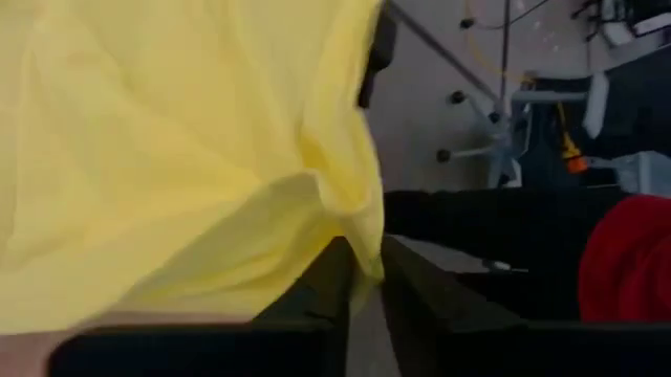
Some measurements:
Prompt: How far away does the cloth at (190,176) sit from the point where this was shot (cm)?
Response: 20.1 cm

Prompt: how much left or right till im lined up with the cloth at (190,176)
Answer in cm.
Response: 9.9 cm left

